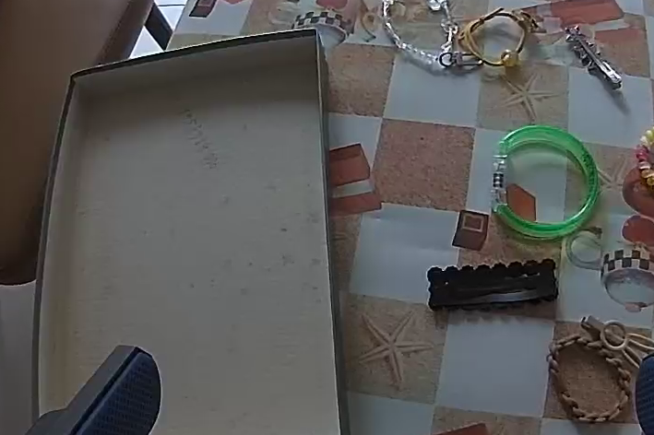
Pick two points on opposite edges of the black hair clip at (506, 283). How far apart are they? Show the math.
True size ≈ 8.1 cm
Endpoints: (429, 290), (557, 280)
Size in the image = √((557 − 429)² + (290 − 280)²) = 128 px
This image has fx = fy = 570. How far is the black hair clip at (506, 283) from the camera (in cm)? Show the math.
Distance from the camera = focal length × true size ÷ size in the image = 570 × 8.1 ÷ 128 = 36.1 cm
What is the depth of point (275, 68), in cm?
42.2
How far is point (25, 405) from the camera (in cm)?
88.9
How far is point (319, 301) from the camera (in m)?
0.359
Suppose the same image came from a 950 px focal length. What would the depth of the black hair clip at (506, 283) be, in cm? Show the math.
Distance from the camera = focal length × true size ÷ size in the image = 950 × 8.1 ÷ 128 = 60.1 cm
